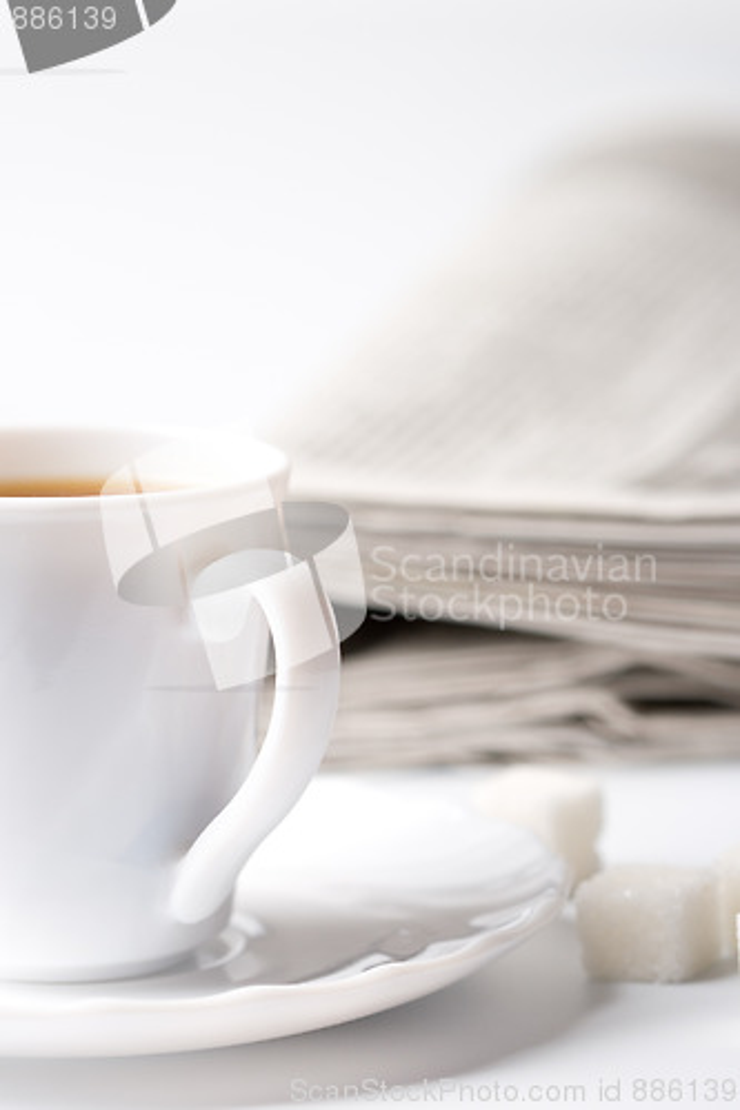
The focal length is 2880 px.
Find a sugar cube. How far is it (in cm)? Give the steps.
Pixel: (650, 922)
Edges: (578, 926), (718, 920)
Size in pixels = √((718 - 578)² + (926 - 920)²) = 140 px
Physical size ≈ 1.8 cm
Distance from the camera = focal length × physical size / size in pixels = 2880 × 1.8 / 140 = 37.0 cm
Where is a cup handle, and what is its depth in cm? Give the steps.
Pixel: (278, 749)
Edges: (194, 922), (323, 589)
Size in pixels = √((323 - 194)² + (922 - 589)²) = 357 px
Physical size ≈ 4.3 cm
Distance from the camera = focal length × physical size / size in pixels = 2880 × 4.3 / 357 = 34.7 cm
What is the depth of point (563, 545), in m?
0.489
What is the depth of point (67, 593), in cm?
34.4
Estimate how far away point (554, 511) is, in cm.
49.1
